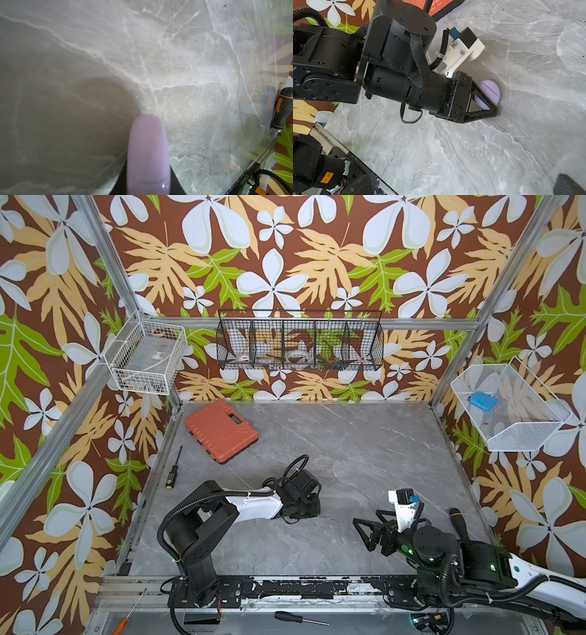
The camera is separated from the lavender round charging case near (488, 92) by 0.338 m.
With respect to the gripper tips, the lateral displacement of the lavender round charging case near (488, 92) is 0.048 m to the right.
